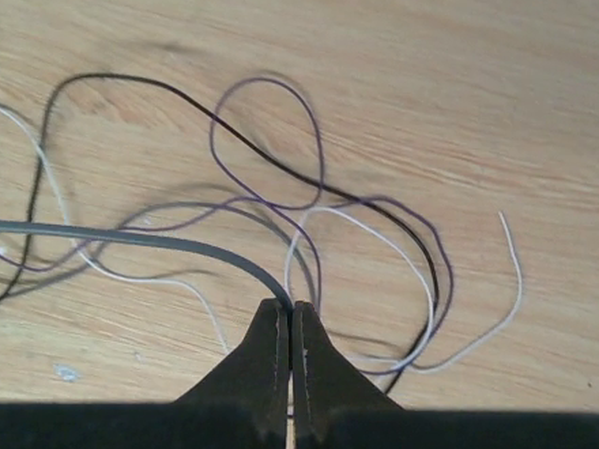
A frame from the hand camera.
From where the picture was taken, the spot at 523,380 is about 12.4 inches away.
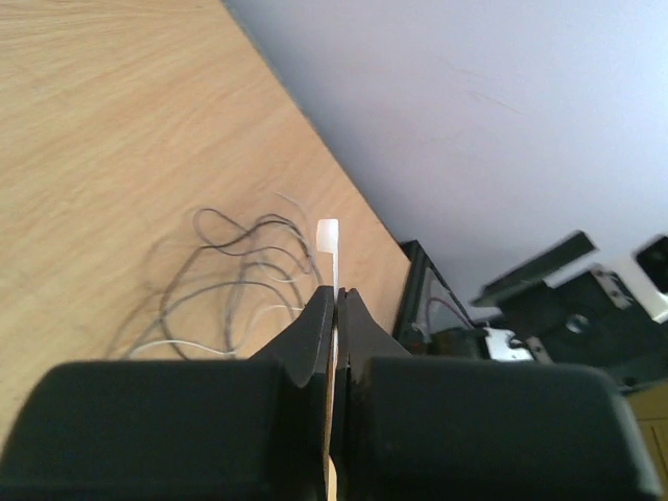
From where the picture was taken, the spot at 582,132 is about 26.5 inches away.
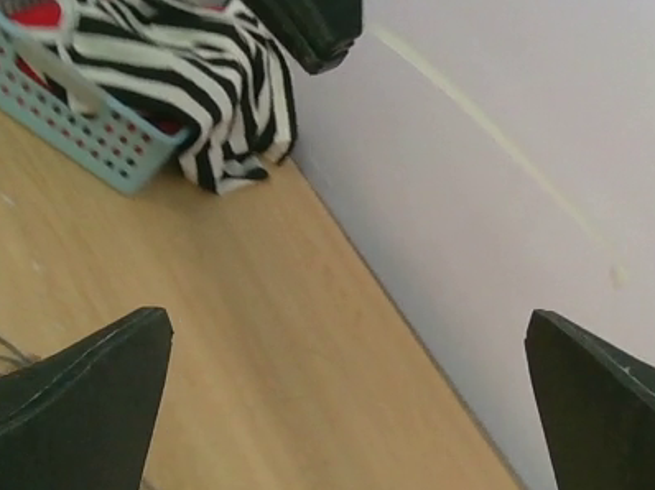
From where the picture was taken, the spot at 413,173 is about 30.6 inches away.
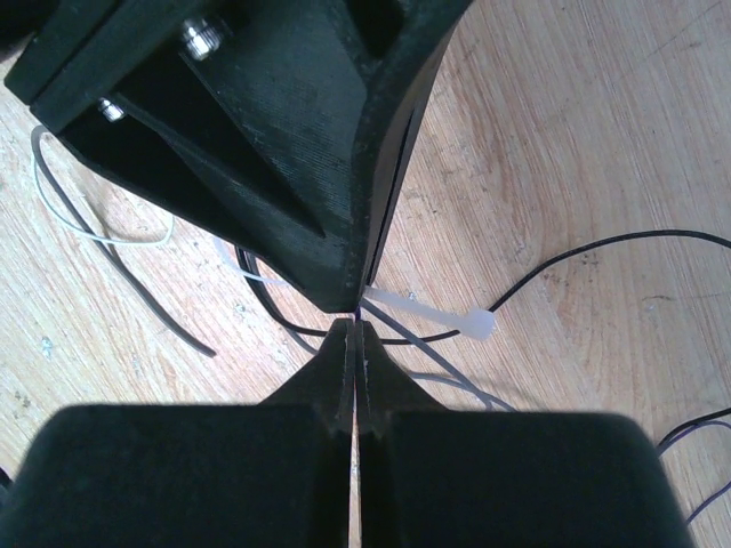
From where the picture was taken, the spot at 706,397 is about 9.6 inches away.
